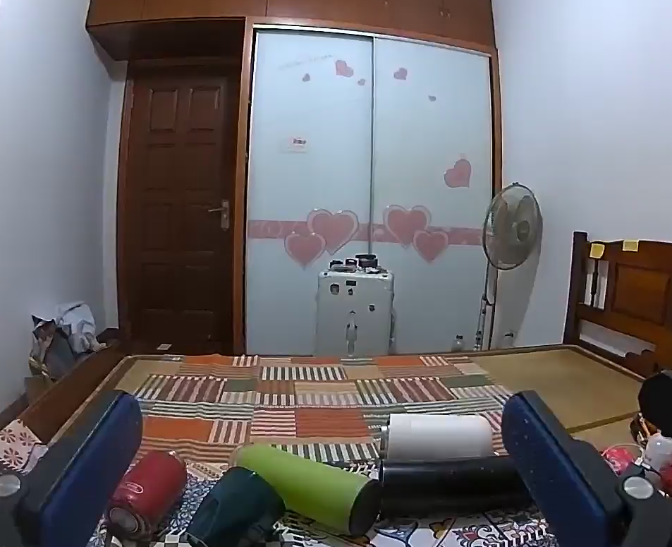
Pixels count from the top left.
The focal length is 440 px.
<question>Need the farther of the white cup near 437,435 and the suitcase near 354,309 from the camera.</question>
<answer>the suitcase</answer>
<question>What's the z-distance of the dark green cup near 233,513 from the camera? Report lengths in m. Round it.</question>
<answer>about 0.34 m</answer>
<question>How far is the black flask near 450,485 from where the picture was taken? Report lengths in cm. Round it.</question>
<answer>about 41 cm</answer>
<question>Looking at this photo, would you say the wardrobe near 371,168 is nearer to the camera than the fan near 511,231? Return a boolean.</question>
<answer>false</answer>
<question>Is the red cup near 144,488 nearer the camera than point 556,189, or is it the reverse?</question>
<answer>the red cup near 144,488</answer>
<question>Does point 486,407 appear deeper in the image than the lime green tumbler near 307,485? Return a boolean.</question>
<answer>true</answer>
